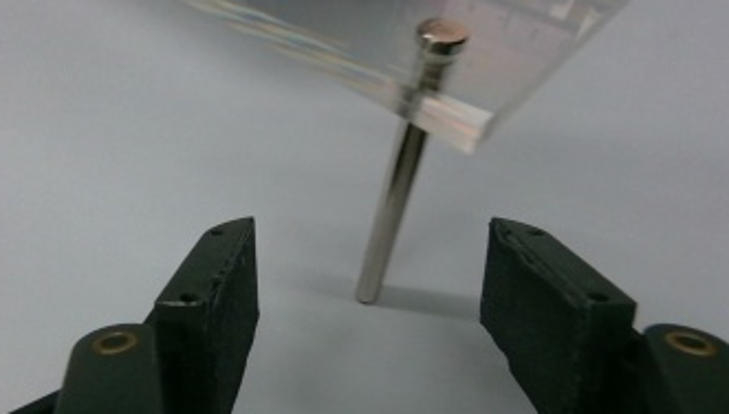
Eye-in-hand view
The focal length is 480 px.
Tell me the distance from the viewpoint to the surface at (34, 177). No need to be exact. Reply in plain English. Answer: Along the camera's viewing axis, the surface at (34, 177) is 14 centimeters out.
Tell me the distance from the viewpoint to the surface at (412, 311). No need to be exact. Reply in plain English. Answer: Along the camera's viewing axis, the surface at (412, 311) is 12 centimeters out.
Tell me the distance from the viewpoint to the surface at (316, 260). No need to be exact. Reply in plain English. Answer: Along the camera's viewing axis, the surface at (316, 260) is 13 centimeters out.
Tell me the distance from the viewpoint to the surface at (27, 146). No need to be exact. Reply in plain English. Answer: Along the camera's viewing axis, the surface at (27, 146) is 15 centimeters out.
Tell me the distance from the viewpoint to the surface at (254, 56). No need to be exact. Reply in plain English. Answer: Along the camera's viewing axis, the surface at (254, 56) is 17 centimeters out.
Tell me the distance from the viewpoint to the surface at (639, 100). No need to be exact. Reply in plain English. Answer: Along the camera's viewing axis, the surface at (639, 100) is 16 centimeters out.
